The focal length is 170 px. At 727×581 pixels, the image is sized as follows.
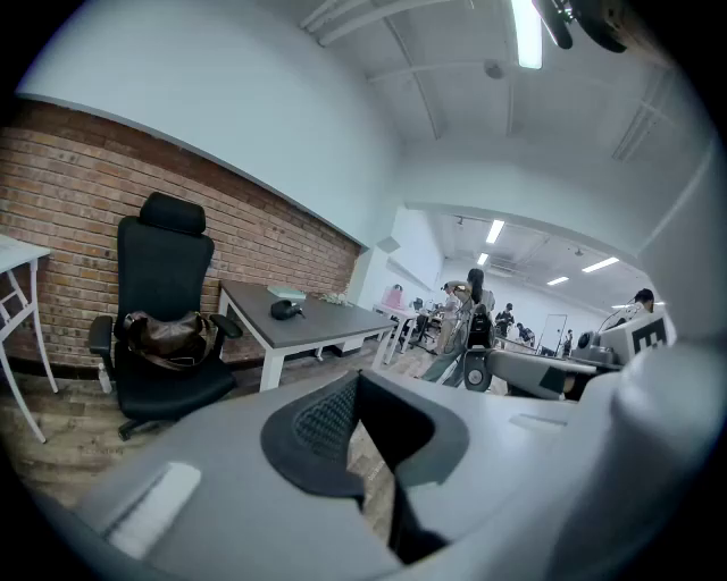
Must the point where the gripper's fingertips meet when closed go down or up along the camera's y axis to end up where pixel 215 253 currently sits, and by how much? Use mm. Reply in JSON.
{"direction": "up", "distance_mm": 259}

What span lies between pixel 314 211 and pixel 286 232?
267mm

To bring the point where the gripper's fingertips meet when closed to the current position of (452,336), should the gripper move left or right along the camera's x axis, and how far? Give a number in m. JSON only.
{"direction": "right", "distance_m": 1.019}

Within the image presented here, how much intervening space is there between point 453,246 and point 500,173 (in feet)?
12.975

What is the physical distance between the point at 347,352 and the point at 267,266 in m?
1.500

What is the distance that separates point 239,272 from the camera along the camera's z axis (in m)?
1.029

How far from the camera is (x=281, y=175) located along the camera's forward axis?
3.093ft

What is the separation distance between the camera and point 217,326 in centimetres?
66.0

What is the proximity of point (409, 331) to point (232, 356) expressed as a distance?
106.96 inches

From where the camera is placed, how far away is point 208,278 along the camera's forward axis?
86.6 cm

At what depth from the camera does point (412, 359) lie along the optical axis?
2782 millimetres

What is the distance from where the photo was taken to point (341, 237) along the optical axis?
1771mm

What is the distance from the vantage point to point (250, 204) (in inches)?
37.70

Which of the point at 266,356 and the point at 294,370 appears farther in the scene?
the point at 294,370

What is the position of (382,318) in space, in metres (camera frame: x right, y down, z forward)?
(0.199, 0.279, 1.485)

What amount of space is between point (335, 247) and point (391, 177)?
1228 millimetres

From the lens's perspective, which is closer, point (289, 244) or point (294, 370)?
point (289, 244)

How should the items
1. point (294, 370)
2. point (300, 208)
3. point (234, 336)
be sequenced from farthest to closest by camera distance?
1. point (294, 370)
2. point (300, 208)
3. point (234, 336)

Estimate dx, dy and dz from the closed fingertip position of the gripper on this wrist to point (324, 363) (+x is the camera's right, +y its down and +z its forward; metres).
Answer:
(-0.401, 0.808, 1.686)

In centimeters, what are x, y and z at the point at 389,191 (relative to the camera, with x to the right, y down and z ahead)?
(37.6, -122.3, 200.5)

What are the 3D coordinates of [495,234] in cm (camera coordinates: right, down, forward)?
(294.0, -113.5, 304.7)

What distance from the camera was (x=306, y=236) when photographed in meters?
1.411

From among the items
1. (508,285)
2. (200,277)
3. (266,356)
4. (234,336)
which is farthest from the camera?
(508,285)

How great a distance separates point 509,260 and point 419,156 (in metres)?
4.659

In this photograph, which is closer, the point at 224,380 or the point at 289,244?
the point at 224,380

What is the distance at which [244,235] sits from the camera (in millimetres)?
994

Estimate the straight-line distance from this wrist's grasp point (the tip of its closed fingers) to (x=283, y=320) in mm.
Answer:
694
